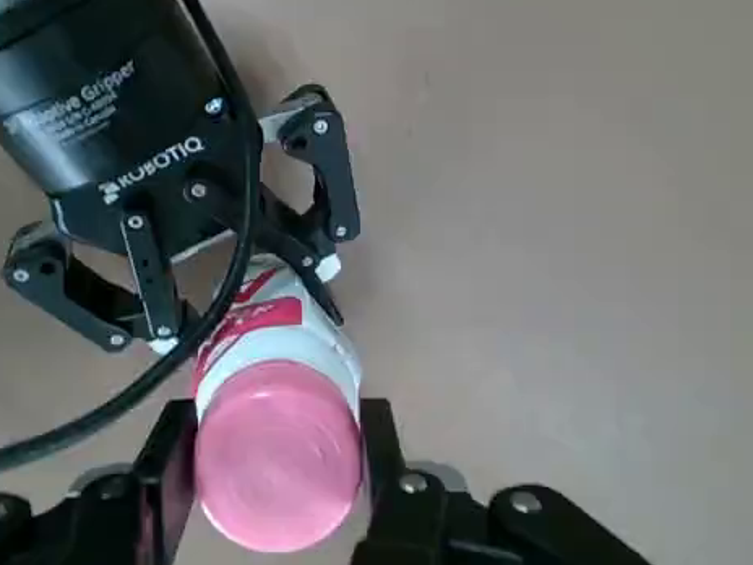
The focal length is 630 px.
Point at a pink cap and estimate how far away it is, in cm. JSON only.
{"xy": [273, 453], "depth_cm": 13.2}
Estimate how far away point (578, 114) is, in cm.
34.4
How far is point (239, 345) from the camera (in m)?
0.16
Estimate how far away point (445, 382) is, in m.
0.34
